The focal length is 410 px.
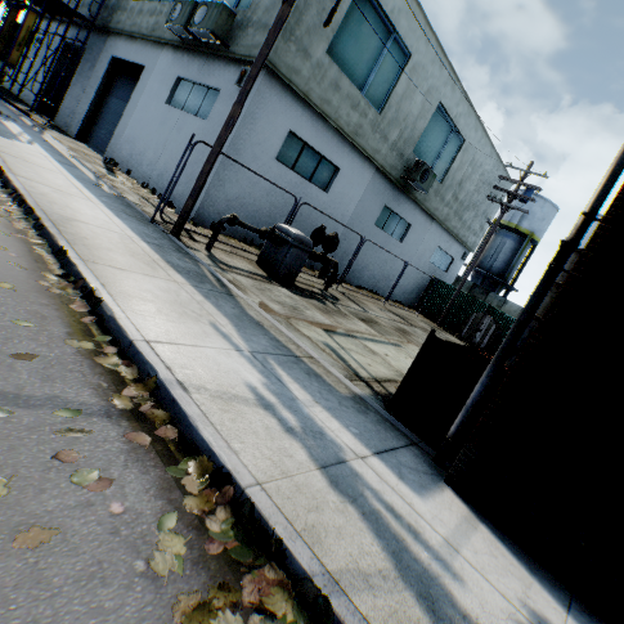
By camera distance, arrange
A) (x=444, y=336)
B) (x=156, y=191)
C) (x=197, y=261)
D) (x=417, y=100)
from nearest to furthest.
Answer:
(x=197, y=261), (x=156, y=191), (x=417, y=100), (x=444, y=336)

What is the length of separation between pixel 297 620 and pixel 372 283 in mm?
18226

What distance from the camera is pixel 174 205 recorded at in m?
12.6

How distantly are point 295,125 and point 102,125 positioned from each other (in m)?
10.1

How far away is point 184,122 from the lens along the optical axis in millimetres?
13056

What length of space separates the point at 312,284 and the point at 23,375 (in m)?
10.2

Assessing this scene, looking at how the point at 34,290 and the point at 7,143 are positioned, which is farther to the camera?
the point at 7,143

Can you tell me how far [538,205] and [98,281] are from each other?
35500 millimetres

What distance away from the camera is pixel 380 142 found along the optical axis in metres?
15.2

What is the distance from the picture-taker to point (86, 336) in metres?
3.99

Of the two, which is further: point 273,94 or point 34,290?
point 273,94

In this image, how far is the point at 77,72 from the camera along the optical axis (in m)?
19.6

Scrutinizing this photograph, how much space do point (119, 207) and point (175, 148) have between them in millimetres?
4966

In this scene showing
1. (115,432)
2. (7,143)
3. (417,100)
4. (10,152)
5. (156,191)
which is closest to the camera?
(115,432)

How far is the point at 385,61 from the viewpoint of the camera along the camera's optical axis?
1360 centimetres

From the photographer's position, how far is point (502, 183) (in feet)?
78.8

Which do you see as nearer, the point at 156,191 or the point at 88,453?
the point at 88,453

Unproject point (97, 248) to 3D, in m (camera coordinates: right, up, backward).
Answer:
(-2.95, 0.90, -5.80)

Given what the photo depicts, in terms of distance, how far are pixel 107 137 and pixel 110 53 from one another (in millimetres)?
4134

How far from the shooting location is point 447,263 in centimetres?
2490

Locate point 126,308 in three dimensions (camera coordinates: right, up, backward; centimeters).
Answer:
(-195, 6, -449)

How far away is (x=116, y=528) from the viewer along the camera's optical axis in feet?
7.75

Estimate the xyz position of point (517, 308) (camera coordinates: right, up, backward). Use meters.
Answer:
(13.74, 0.33, -26.74)
